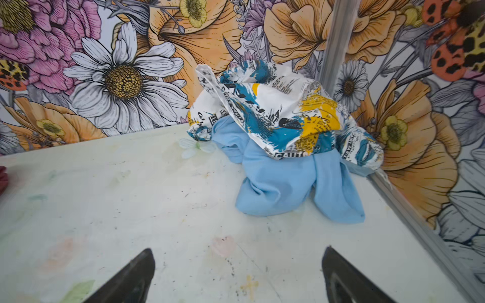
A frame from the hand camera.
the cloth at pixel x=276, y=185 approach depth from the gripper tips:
17.8 cm
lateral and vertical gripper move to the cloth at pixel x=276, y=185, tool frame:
right by 6.9 cm, down by 8.0 cm
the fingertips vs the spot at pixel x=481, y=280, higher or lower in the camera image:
higher
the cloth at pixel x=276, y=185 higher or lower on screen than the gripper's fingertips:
higher
